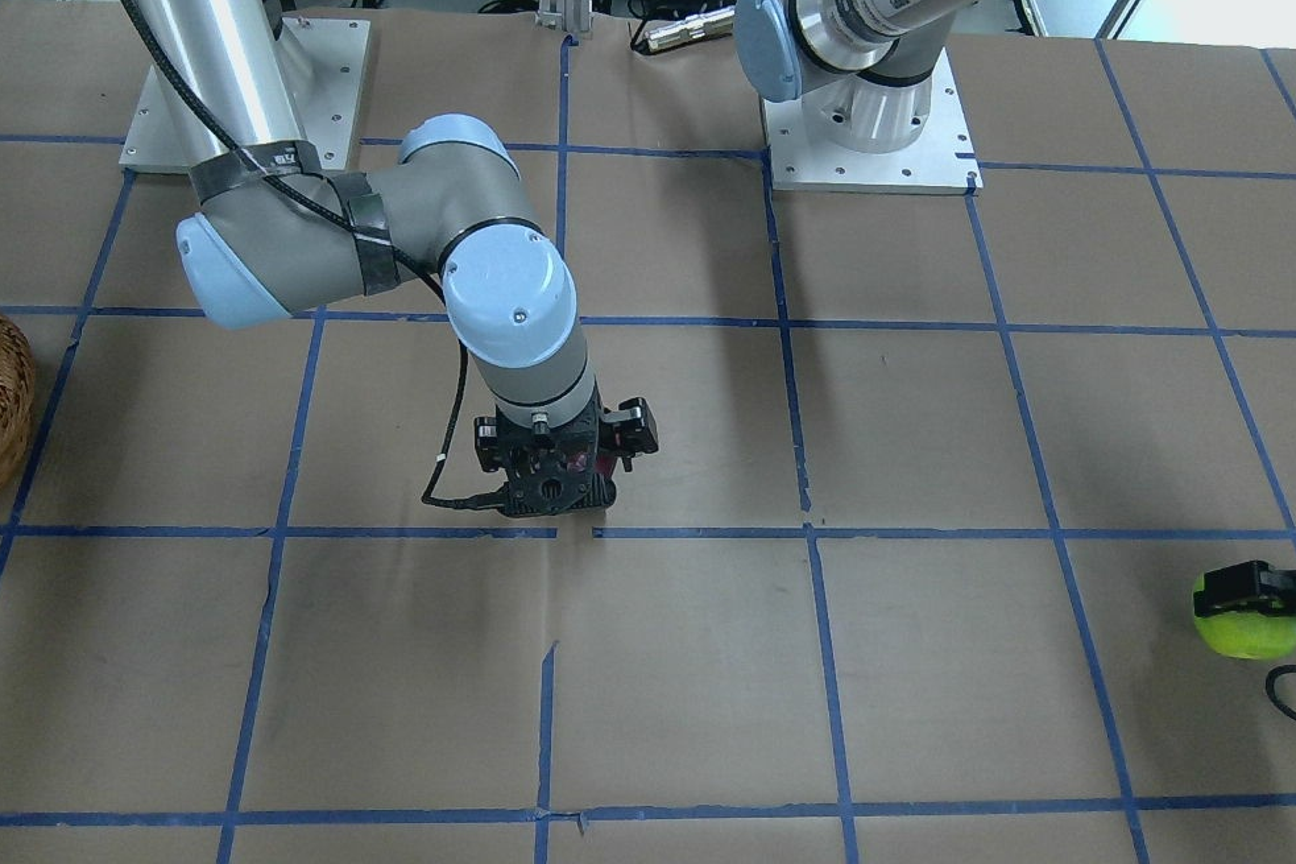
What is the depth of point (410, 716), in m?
0.765
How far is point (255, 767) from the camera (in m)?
0.741
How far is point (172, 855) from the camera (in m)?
0.708
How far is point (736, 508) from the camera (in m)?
0.873
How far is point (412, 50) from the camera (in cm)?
116.0
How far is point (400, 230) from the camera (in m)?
0.588
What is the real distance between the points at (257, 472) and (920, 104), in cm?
84.2
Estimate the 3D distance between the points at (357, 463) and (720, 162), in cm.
54.3
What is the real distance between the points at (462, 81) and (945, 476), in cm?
74.3
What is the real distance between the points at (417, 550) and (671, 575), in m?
0.233
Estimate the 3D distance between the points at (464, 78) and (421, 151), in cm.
58.0
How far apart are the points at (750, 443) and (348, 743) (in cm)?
45.0
